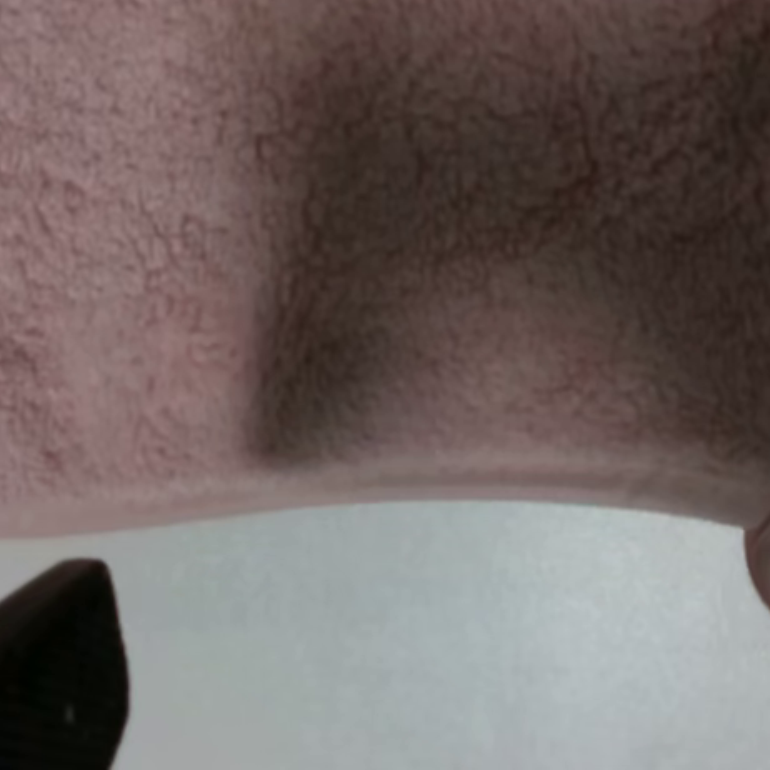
**vertical offset, wrist-cam image, gripper line to the pink towel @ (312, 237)
Tell me briefly.**
Around 1.6 in up, I think.

**How far laterally do the gripper fingers have to travel to be aligned with the pink towel? Tell me briefly.**
About 1.1 in to the left.

**How far should the end effector advance along its axis to be level with the pink towel? Tell me briefly.**
1.2 in along the approach axis.

